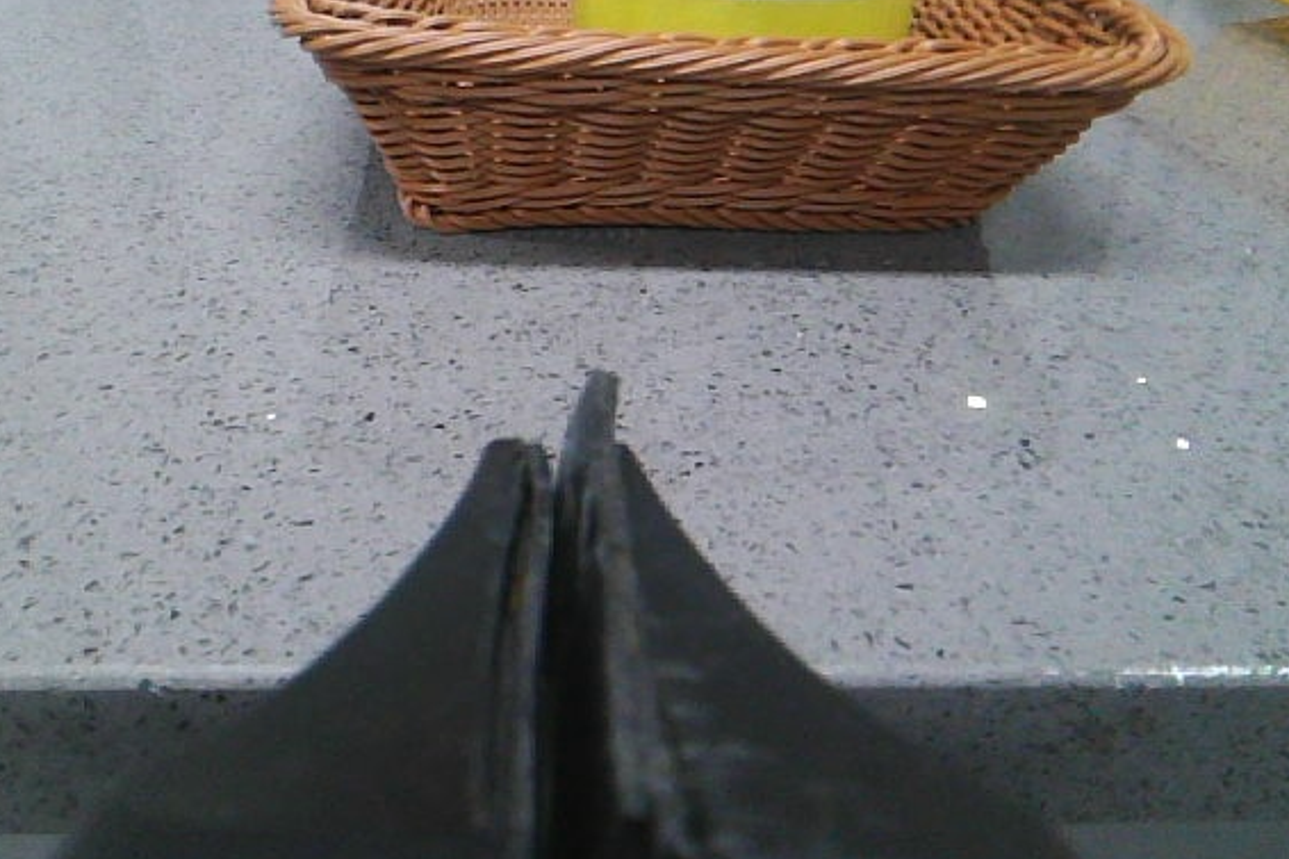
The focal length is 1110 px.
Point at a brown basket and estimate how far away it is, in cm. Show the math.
Position in the image: (718, 140)
Opposite edges: (283, 33), (1178, 33)
Span in pixels = 1178 − 283 = 895 px
Actual span ≈ 23.3 cm
Distance from the camera = focal length × actual span ÷ span in pixels = 1110 × 23.3 ÷ 895 = 28.9 cm
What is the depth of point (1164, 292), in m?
0.309
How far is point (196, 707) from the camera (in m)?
0.181
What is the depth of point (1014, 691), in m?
0.188
